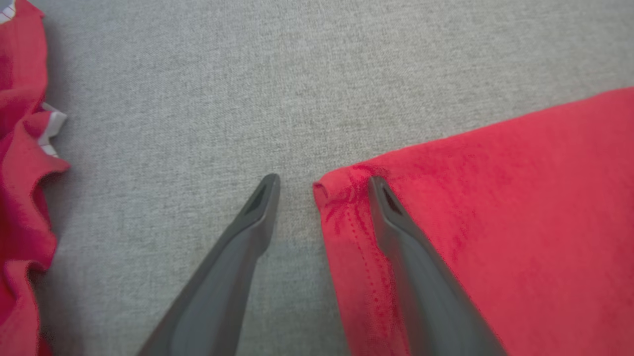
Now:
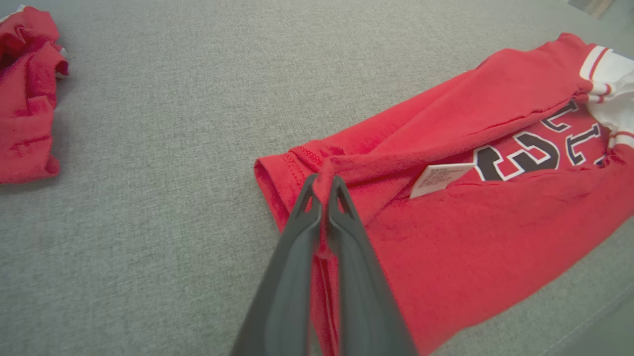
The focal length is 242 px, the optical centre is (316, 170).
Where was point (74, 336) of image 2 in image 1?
out of view
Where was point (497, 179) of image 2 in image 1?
out of view
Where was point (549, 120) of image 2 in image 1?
out of view
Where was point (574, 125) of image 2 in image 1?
out of view
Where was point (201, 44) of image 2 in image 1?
[277, 96]
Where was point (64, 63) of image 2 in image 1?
[49, 174]
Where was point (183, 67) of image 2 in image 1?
[248, 166]
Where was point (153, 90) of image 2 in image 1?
[199, 226]
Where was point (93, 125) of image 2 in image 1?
[112, 302]
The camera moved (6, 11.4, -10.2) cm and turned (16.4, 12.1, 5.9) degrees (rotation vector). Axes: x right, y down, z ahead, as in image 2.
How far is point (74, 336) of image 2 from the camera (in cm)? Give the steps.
Same point in image 1: out of view, so can't triangulate
Depth by eye ≈ 10.2 cm
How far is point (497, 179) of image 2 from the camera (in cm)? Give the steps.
Same point in image 1: out of view, so can't triangulate
Depth by eye ≈ 16.7 cm
